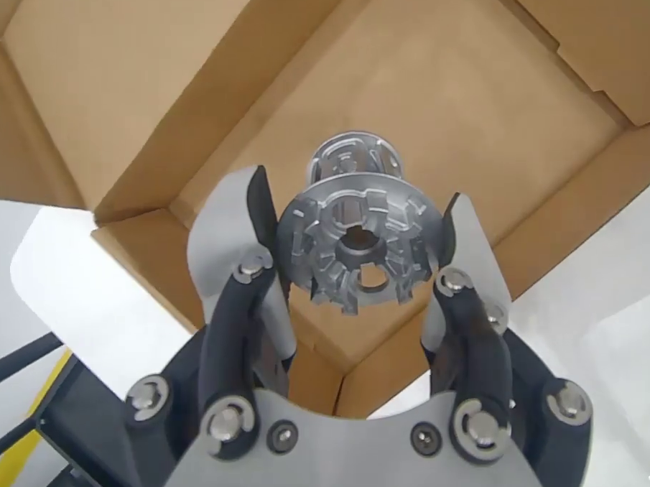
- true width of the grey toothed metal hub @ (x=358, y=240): 5 cm
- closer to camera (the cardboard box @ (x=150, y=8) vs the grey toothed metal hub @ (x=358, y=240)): the grey toothed metal hub
